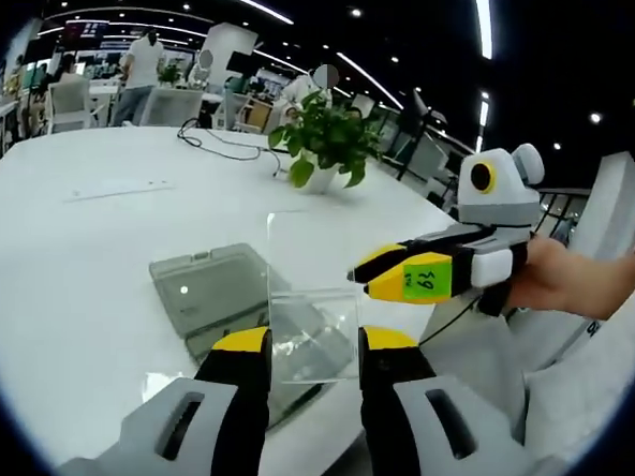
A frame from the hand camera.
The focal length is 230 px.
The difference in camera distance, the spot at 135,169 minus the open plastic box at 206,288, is 16.7 cm.
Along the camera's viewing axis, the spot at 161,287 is 22.0 cm out.
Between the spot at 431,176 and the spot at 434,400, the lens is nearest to the spot at 434,400.
